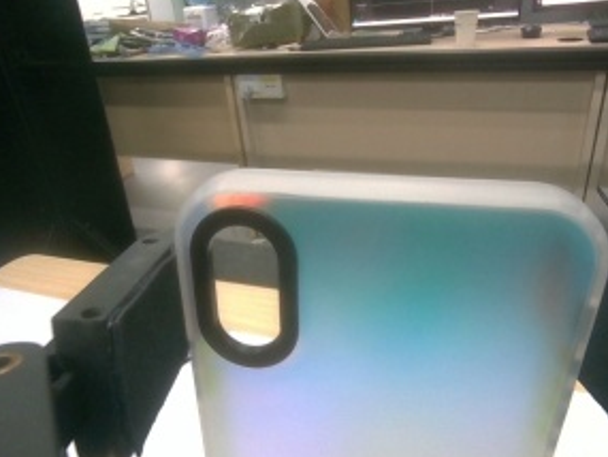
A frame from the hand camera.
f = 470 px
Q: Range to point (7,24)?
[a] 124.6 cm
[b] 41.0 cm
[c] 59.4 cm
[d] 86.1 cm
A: a
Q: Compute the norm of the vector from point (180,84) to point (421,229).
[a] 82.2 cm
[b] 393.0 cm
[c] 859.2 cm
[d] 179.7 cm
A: d
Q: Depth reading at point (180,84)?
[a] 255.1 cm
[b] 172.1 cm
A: b
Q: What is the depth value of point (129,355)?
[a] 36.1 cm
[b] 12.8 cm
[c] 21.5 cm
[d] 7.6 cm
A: d
